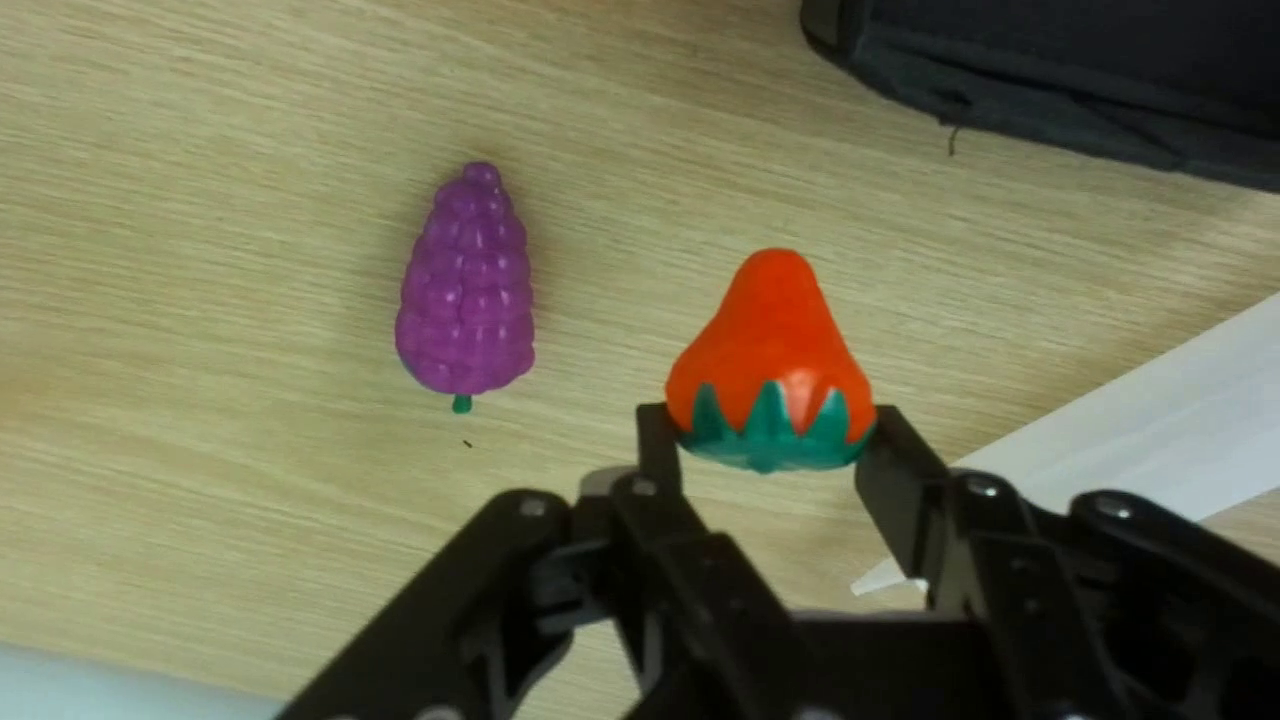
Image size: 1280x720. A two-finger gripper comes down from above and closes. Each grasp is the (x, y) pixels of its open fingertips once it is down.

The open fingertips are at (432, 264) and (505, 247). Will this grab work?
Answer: No

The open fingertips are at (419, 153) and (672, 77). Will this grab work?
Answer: No

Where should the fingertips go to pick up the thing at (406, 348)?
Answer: [[382, 262], [563, 267]]

